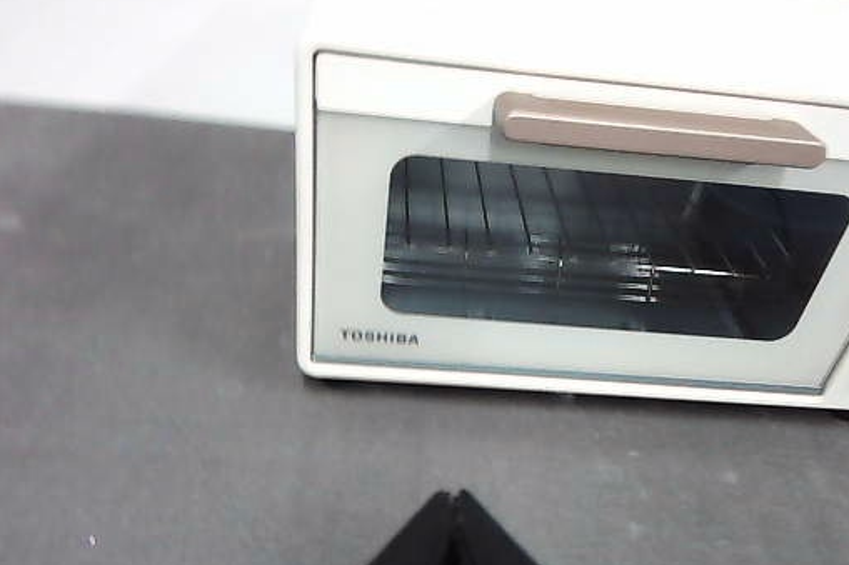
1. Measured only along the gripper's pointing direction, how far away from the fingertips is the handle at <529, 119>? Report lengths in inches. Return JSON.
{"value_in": 8.1}
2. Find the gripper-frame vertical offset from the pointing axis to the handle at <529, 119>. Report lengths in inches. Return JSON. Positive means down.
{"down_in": -2.2}
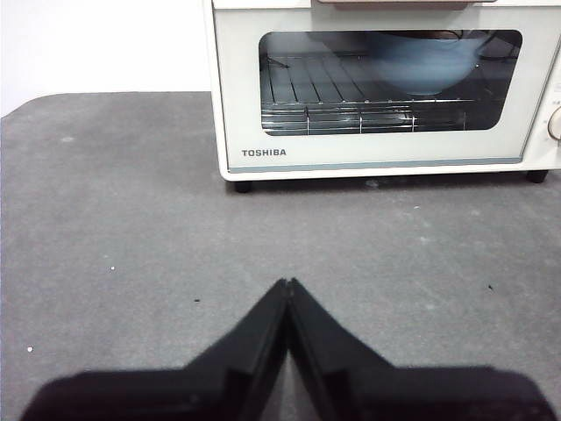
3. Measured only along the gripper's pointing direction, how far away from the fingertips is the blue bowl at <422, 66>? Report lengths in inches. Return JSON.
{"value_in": 10.2}
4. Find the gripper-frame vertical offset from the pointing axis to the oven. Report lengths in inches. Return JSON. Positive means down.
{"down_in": -1.0}
